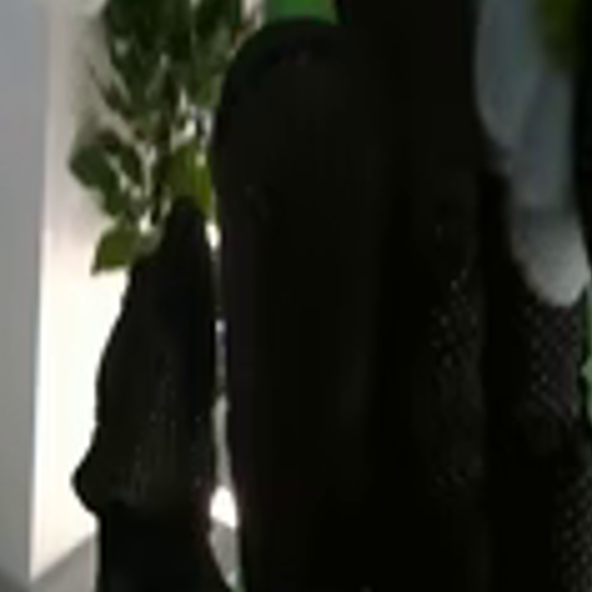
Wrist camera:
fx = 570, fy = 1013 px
### Which is closer: point (77, 7), point (102, 283)?
(A) point (77, 7)
(B) point (102, 283)
(A) point (77, 7)

### In this picture, how far from the camera is point (163, 27)?
(A) 515 centimetres
(B) 281 centimetres
(B) 281 centimetres

### Say how far point (97, 178) is from point (2, 343).
(A) 131 centimetres
(B) 65 centimetres
(B) 65 centimetres

### If I'm looking through this camera, how far away is point (37, 112)?
(A) 272 centimetres
(B) 517 centimetres
(A) 272 centimetres

### From where this photo was taken, how far away is point (132, 193)?
(A) 296 centimetres
(B) 1960 centimetres
(C) 1044 centimetres
(D) 556 centimetres
(A) 296 centimetres

### Less than 100 centimetres from the camera: is that where point (97, 178) is?
(A) No
(B) Yes
(A) No

### Could you estimate how far point (2, 343) is from the camera?
(A) 742 centimetres
(B) 465 centimetres
(C) 292 centimetres
(C) 292 centimetres

